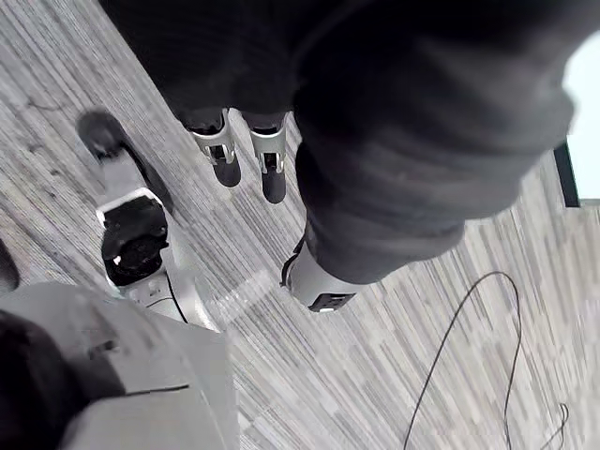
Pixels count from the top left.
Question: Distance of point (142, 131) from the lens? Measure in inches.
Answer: 19.1 in

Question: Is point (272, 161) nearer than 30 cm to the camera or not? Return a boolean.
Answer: True

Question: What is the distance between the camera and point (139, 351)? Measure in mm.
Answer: 80 mm

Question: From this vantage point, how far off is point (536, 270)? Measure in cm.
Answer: 96.4 cm

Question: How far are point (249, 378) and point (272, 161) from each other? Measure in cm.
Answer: 63.8 cm

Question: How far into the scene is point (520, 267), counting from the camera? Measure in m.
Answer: 0.928 m

